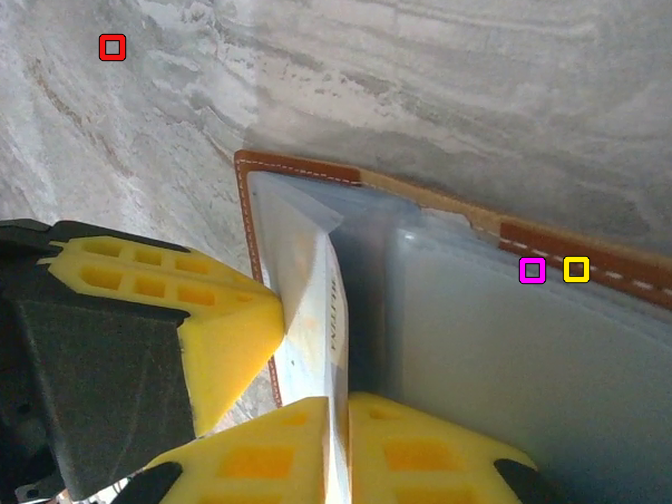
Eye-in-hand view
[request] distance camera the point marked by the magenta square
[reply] 7.5 centimetres.
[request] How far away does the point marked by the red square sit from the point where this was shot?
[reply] 17.5 centimetres.
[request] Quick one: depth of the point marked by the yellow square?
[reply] 7.1 centimetres.
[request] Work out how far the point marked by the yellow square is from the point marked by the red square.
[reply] 18.9 centimetres.
